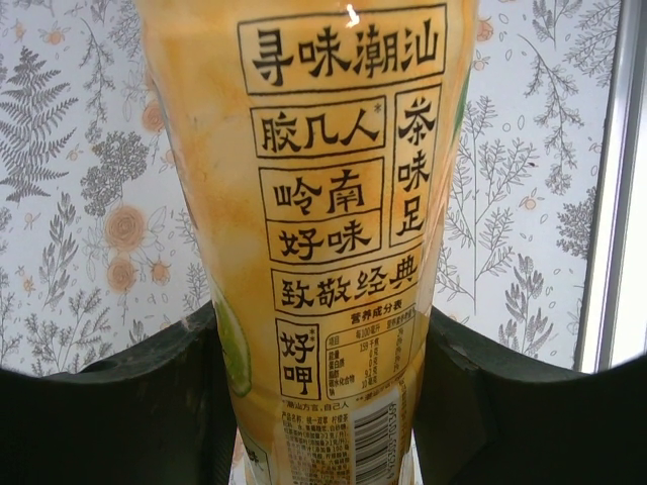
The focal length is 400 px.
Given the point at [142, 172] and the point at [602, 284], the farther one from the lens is the point at [142, 172].
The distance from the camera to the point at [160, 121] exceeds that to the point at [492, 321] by 6.4 centimetres.
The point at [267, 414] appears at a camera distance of 8.8 centimetres.
